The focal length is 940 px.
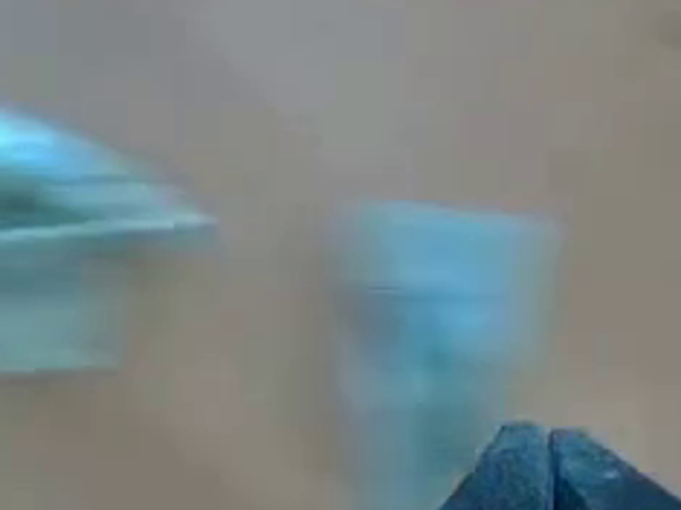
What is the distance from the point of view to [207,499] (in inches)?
6.45

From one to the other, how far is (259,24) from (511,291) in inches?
2.24

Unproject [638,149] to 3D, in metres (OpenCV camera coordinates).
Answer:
(0.045, -0.016, 0.137)

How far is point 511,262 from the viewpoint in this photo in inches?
5.69

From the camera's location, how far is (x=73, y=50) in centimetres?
15.8

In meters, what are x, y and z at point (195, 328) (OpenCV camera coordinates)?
(-0.023, 0.012, 0.159)

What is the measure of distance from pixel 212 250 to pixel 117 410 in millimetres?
34

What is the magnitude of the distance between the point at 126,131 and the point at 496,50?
61mm

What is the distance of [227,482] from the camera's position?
16.2 centimetres

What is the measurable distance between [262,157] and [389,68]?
0.025 m

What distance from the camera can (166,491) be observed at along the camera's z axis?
16.5 centimetres

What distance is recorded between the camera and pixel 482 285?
0.146 meters

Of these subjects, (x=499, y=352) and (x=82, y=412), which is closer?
(x=499, y=352)

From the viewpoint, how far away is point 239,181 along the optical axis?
15.4 cm

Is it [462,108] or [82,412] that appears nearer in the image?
[462,108]

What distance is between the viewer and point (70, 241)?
0.159 metres

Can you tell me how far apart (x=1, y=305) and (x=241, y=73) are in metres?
0.056

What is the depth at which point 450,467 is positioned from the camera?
0.151 meters

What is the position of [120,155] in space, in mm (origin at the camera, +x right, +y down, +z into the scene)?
(-35, -16, 158)
